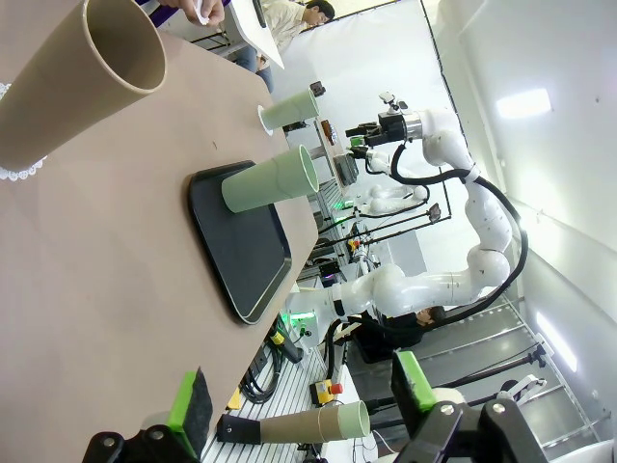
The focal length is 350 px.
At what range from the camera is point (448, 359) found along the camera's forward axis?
3.268m

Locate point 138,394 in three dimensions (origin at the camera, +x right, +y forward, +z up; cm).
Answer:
(-15.8, 28.8, -14.9)

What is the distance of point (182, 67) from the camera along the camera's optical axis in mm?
576

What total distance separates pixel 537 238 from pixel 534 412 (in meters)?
1.724

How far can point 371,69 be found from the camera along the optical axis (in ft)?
10.279

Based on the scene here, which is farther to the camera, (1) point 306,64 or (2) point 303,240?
(1) point 306,64

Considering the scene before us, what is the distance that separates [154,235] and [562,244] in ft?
11.093

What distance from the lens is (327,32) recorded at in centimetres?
301.3

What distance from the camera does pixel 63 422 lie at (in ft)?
0.646

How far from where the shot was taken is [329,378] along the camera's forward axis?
118.6 cm

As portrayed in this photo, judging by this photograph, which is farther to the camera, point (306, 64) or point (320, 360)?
point (306, 64)

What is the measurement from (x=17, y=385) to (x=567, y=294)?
145.10 inches

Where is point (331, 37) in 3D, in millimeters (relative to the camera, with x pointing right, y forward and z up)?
(274, 3032, 1970)

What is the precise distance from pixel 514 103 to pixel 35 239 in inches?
142.60

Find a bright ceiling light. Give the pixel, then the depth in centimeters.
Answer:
[525,101], 256.0 centimeters

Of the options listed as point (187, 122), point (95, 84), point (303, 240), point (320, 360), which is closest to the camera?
point (95, 84)

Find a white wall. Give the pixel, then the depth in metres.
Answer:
(386, 49), 3.054 metres

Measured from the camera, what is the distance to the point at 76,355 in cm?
23.7

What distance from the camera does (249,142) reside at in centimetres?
84.3
